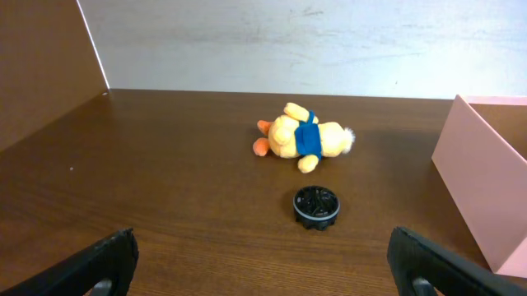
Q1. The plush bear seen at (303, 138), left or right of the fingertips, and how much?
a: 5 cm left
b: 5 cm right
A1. b: 5 cm right

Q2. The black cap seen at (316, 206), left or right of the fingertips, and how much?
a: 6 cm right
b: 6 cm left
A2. a: 6 cm right

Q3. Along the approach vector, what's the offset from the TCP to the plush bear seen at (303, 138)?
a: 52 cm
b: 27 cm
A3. b: 27 cm

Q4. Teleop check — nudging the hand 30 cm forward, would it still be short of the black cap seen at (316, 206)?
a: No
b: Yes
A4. a: No

